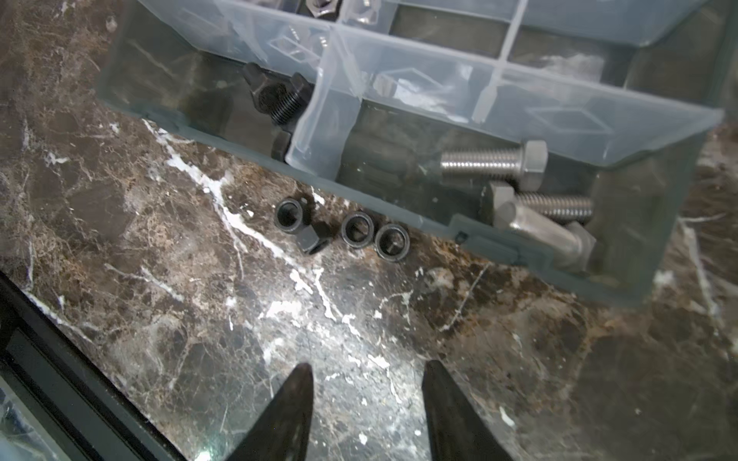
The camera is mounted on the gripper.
In the camera picture, the jaws need to travel toward the black rail located at [60, 379] by going down.
Measured sideways from the fingers, the position of the black rail located at [60, 379] is 245 mm left.
